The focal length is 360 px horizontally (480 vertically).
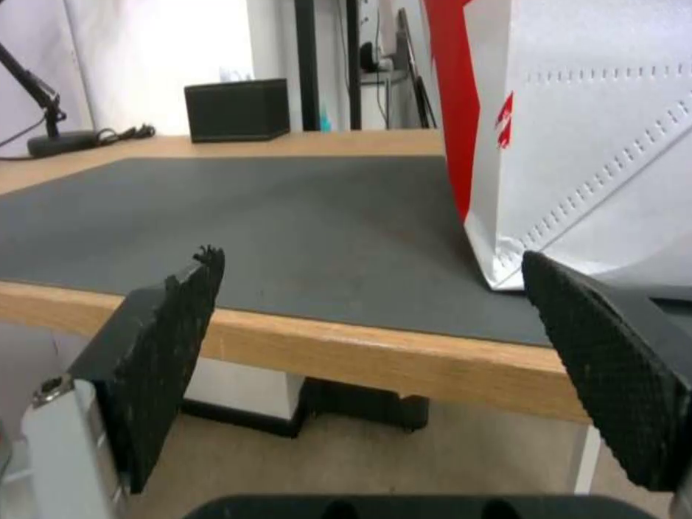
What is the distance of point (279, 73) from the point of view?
1045 mm

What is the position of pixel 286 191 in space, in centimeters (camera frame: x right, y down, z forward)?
(-7.8, -6.7, 47.1)

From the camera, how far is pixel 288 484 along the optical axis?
3.483ft

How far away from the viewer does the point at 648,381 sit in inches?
2.91

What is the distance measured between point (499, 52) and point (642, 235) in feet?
0.381

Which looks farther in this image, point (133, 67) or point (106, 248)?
point (133, 67)

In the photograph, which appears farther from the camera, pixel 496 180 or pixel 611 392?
pixel 496 180

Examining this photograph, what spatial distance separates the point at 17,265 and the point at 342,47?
1.366m

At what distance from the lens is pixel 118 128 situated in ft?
3.391

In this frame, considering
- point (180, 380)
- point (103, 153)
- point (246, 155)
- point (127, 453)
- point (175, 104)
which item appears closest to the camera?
point (127, 453)

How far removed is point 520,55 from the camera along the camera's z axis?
7.98 inches

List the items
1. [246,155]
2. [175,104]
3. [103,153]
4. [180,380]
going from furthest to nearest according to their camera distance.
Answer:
[175,104] > [103,153] > [246,155] > [180,380]

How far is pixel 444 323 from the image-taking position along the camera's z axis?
22.7 centimetres

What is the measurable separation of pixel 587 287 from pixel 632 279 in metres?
0.160

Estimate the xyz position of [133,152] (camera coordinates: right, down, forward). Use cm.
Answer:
(-46.6, -17.6, 78.2)

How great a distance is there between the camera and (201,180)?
0.551m

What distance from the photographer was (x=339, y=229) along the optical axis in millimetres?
358

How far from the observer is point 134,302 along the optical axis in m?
0.091

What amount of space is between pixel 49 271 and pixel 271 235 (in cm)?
20.9

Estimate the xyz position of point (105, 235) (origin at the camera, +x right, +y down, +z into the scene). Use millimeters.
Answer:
(-268, -20, 397)

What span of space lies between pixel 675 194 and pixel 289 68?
1048mm

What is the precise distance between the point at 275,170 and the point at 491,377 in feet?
1.419

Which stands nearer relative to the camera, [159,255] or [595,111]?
[595,111]
